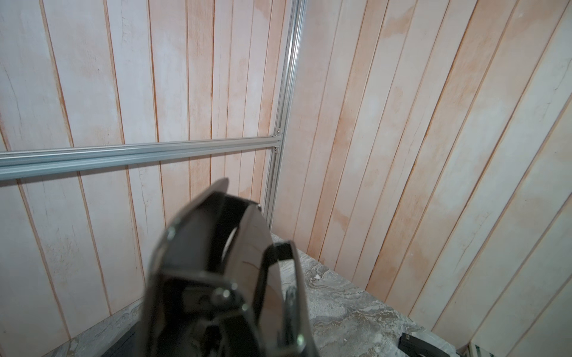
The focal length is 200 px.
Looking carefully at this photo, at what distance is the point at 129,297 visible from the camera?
485 mm

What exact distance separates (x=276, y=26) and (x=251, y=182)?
1.540 feet

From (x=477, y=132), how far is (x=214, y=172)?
2.186 ft

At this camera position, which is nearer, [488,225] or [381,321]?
[488,225]

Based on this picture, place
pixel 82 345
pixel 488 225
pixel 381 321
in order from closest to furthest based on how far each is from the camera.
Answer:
1. pixel 82 345
2. pixel 488 225
3. pixel 381 321

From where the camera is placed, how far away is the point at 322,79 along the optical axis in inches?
25.07

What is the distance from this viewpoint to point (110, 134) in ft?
1.230

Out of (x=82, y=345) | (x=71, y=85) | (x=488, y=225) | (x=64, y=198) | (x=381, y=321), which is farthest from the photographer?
(x=381, y=321)

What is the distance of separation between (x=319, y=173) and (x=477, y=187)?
408mm

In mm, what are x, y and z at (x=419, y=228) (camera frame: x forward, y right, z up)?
(567, 394, -122)

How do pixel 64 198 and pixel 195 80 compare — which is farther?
pixel 195 80

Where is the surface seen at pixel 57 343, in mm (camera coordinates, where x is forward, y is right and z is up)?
(393, -442, -298)

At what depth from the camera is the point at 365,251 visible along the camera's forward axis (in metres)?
0.668

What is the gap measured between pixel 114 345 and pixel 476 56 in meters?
0.954

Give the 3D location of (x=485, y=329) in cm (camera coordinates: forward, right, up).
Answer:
(52.4, 54.0, -36.2)

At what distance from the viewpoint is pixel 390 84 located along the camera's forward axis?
1.758 ft

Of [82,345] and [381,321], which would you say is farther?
[381,321]

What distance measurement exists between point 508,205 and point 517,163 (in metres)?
0.090

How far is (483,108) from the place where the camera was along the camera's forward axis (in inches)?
17.54

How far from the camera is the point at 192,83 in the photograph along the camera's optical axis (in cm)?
46.5

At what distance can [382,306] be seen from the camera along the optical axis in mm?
609

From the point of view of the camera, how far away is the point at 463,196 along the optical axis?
1.632 feet
